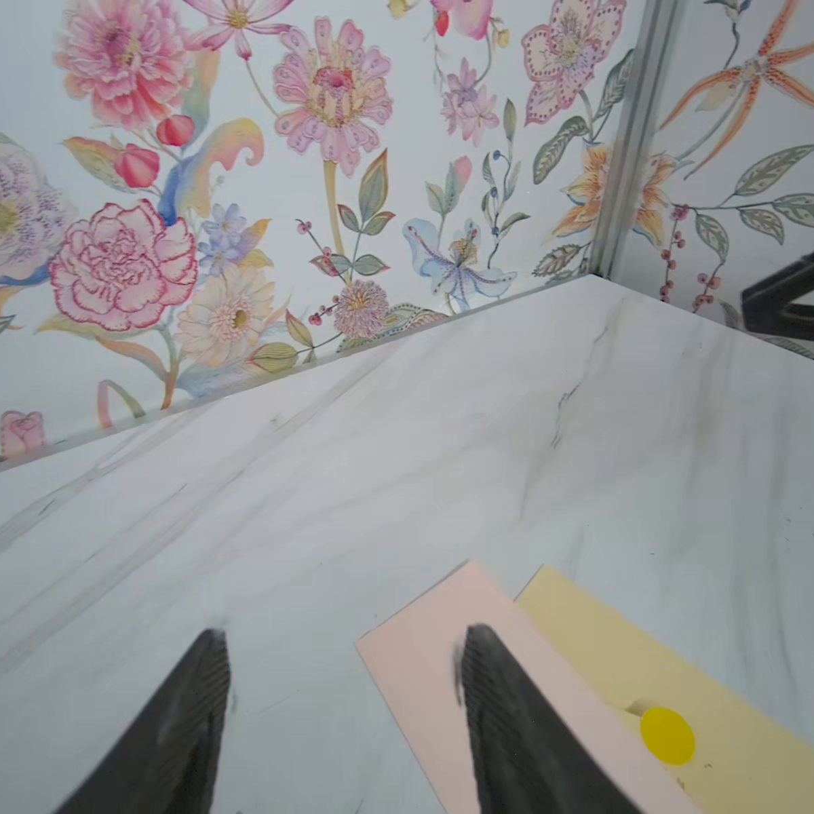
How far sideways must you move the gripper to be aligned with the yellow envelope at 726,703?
Right 22.7 cm

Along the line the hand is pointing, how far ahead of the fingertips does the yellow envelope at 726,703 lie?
10.4 cm

